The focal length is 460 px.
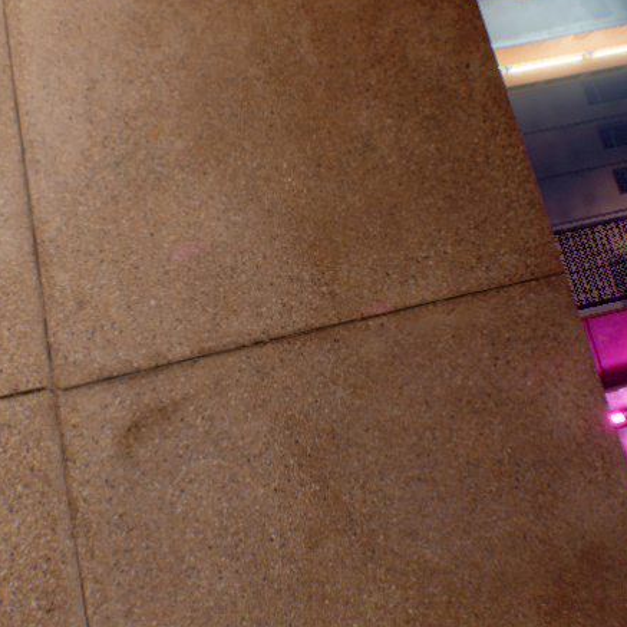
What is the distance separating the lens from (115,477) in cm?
125

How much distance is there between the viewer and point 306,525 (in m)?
1.28

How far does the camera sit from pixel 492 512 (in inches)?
51.9

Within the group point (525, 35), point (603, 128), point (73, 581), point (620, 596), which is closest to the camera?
point (73, 581)

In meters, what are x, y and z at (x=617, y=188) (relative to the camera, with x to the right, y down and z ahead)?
(19.33, -8.07, 29.60)

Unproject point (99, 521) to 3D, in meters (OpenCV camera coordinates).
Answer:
(-0.57, 0.55, 1.23)

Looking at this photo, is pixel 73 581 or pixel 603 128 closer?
pixel 73 581

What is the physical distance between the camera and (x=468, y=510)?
131 cm

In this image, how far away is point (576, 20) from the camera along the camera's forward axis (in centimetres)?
1165

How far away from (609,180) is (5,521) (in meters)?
34.7

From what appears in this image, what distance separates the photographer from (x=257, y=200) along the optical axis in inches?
53.4

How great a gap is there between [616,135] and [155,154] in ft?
121

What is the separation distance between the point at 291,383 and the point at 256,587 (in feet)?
1.74

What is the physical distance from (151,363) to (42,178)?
2.12 ft

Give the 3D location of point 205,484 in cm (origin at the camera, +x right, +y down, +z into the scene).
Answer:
(-29, 46, 126)

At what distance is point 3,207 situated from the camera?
1.29 meters

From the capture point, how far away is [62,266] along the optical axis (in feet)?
4.24

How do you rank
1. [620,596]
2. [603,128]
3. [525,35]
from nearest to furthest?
1. [620,596]
2. [525,35]
3. [603,128]

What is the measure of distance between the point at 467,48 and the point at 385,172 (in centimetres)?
52

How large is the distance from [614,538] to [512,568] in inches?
11.8

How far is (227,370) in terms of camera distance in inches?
51.1

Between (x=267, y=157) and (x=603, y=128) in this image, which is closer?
(x=267, y=157)

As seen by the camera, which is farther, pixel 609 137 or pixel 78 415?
pixel 609 137
